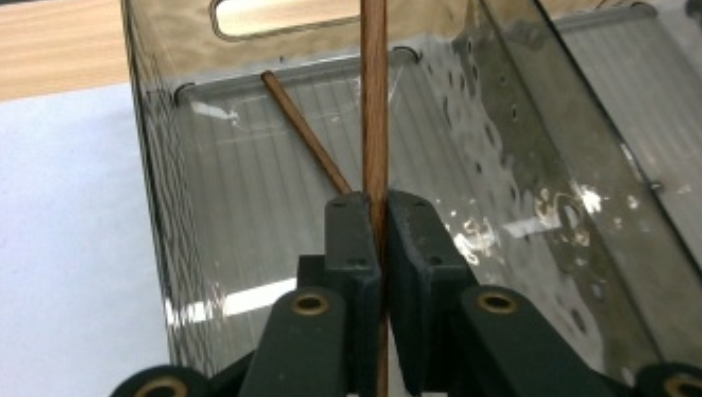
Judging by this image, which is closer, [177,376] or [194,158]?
[177,376]

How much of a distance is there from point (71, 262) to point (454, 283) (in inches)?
8.30

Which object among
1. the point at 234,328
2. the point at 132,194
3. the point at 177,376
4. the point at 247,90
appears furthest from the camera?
the point at 247,90

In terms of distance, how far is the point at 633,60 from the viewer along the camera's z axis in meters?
0.302

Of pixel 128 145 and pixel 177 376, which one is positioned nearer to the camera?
pixel 177 376

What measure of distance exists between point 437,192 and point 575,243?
0.270 ft

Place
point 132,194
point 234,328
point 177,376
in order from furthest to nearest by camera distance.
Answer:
1. point 132,194
2. point 234,328
3. point 177,376

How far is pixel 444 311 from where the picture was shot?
0.073m

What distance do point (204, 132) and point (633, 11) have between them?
29.7 cm

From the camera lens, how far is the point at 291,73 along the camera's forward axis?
27.2 centimetres

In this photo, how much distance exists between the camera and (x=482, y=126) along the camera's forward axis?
0.231 m

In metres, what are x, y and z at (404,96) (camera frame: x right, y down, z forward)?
(0.031, -0.060, 0.273)

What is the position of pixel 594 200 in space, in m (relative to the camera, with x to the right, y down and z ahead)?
(0.097, 0.001, 0.185)

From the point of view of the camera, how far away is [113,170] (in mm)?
238

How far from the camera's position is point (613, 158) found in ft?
0.605

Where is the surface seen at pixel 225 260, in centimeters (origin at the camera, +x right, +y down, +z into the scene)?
(-6.2, 3.0, 22.4)

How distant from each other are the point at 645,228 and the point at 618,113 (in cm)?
13.2

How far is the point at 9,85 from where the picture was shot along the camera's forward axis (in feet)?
0.887

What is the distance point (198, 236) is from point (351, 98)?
116 millimetres

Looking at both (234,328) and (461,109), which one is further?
(461,109)

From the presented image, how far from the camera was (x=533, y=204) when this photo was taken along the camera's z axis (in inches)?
8.01

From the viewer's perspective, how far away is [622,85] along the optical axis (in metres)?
0.293

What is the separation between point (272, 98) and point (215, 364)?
0.477 ft
